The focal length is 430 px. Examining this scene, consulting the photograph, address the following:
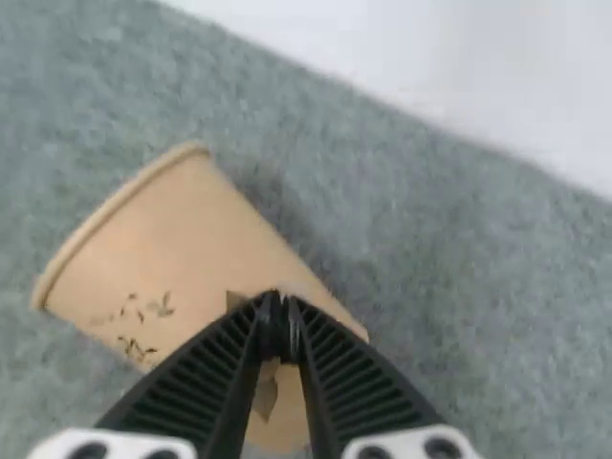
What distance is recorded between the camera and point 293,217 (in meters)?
0.188

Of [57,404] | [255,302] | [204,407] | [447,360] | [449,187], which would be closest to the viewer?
[204,407]

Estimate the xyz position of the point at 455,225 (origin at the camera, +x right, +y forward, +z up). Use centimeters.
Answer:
(6.6, 20.2, 0.2)

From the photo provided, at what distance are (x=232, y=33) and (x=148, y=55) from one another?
4.2 cm

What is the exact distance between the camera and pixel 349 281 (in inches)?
7.23

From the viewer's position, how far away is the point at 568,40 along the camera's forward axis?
0.686 feet

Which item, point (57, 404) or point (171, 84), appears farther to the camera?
point (171, 84)

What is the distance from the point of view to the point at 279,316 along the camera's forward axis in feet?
0.407

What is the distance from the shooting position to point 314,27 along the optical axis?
21.3 cm

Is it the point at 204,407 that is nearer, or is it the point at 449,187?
the point at 204,407

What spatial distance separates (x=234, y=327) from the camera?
0.364 feet

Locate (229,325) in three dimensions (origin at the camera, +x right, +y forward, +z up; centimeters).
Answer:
(-2.2, 11.2, -2.5)

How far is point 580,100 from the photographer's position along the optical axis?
0.754 feet

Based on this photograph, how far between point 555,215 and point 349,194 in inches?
4.12

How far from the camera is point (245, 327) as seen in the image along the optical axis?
11.5cm
